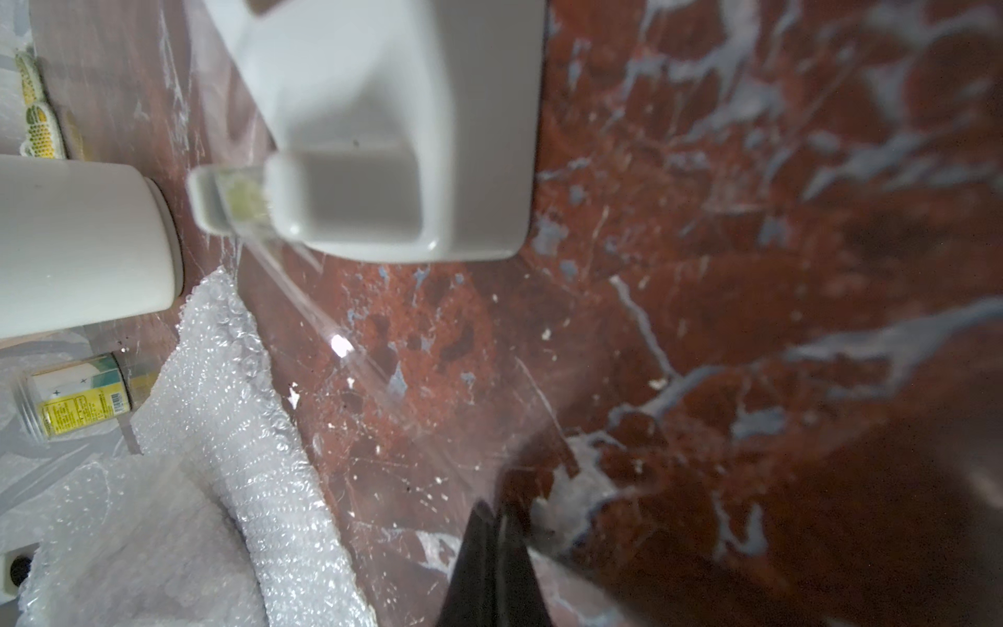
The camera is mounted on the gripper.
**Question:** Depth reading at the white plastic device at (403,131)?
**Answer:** About 5.2 centimeters

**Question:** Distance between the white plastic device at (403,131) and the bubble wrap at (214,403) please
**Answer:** About 24.9 centimeters

